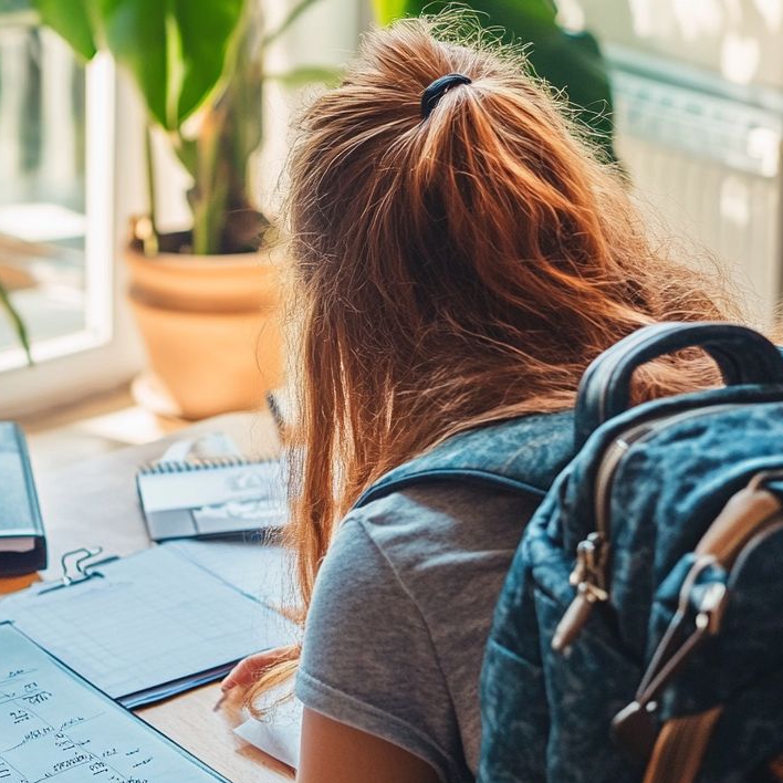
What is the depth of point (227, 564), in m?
1.271
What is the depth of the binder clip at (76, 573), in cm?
126.4
